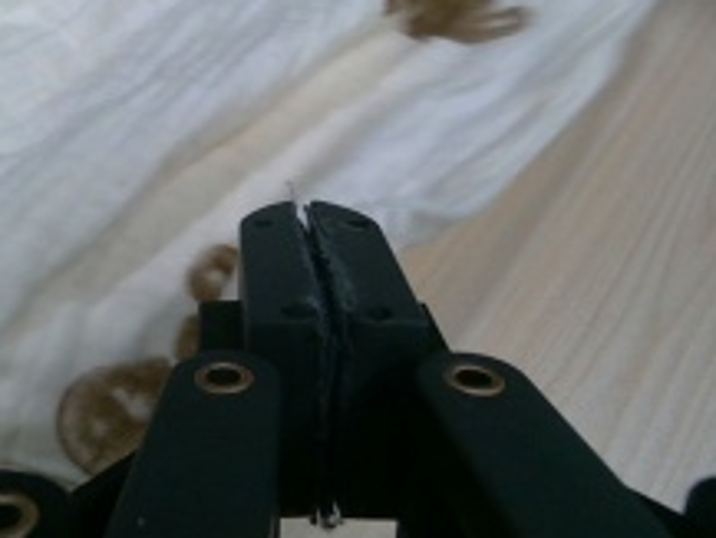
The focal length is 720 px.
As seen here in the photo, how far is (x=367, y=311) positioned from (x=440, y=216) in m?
0.133

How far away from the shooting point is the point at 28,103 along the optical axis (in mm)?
192

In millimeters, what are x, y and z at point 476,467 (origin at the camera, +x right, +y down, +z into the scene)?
(10, 17, 65)

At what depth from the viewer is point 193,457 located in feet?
0.203

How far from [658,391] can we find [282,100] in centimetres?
13.2

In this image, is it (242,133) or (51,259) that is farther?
(242,133)

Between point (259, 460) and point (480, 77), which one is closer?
point (259, 460)

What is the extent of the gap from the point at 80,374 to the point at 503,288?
4.53 inches

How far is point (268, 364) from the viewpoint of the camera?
0.250 ft

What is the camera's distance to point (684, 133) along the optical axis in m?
0.264

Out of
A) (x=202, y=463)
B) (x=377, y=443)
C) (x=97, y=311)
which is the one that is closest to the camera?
(x=202, y=463)

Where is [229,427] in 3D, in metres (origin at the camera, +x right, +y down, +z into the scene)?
(-0.012, 0.015, 0.066)

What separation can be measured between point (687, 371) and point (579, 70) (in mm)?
110

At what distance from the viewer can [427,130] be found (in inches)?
9.10

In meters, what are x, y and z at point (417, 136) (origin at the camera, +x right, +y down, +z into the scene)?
(0.018, -0.042, 0.228)

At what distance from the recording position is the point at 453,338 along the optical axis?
195 mm

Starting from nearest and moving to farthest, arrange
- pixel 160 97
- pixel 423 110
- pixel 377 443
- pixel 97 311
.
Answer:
pixel 377 443, pixel 97 311, pixel 160 97, pixel 423 110

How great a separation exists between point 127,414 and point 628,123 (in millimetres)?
193

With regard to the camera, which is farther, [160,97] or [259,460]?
[160,97]

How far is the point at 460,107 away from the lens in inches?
9.46

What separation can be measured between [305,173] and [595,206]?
9.1 cm

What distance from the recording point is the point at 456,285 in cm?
20.4

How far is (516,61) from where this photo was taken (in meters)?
0.259
